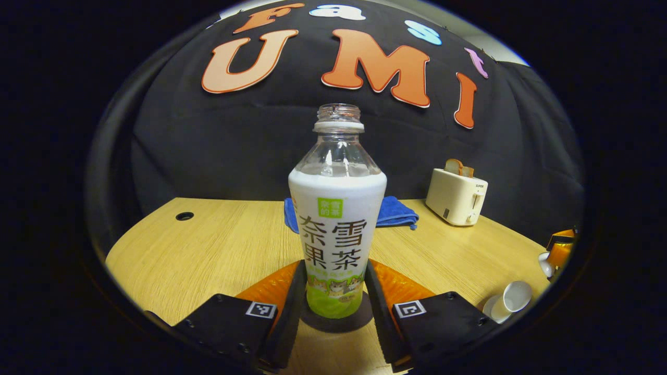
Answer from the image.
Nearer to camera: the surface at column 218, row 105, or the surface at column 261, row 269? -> The surface at column 261, row 269
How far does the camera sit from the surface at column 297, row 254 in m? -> 0.239 meters
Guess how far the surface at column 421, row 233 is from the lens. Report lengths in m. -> 0.297 meters
